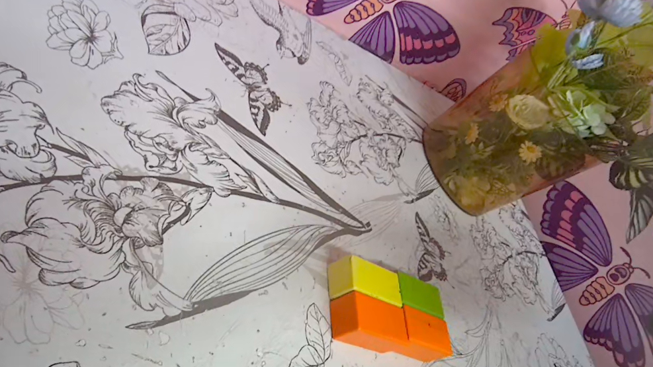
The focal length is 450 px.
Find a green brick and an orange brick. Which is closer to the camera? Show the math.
Green brick: pixel (421, 297), depth ≈ 41.0 cm
Orange brick: pixel (368, 324), depth ≈ 34.7 cm
Compare the depths: 34.7 < 41.0
Closer: orange brick
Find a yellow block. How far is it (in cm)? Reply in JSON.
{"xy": [350, 274], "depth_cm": 36.4}
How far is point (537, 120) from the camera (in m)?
0.533
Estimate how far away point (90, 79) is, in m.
0.321
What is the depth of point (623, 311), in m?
0.698
